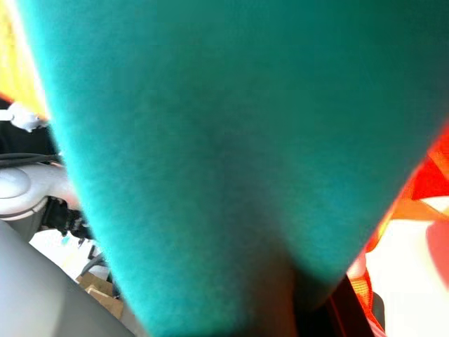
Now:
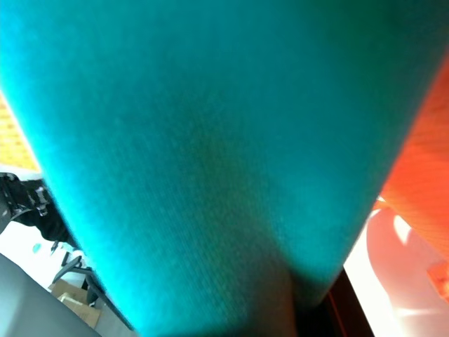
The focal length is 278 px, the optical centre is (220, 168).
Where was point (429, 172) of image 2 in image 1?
out of view
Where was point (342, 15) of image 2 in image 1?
out of view
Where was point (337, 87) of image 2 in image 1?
out of view
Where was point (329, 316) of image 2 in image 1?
on the gripper
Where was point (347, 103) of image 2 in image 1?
out of view
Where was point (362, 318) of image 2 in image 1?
on the gripper
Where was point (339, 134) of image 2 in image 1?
out of view
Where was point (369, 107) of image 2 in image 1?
out of view
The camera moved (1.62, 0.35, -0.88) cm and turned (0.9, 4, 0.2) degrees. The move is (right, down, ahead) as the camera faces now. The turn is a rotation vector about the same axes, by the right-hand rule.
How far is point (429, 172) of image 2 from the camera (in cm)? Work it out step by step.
In image 1: out of view, so can't triangulate
Depth ≈ 8.8 cm
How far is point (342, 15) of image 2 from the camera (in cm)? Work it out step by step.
In image 1: out of view, so can't triangulate
Depth ≈ 4.7 cm
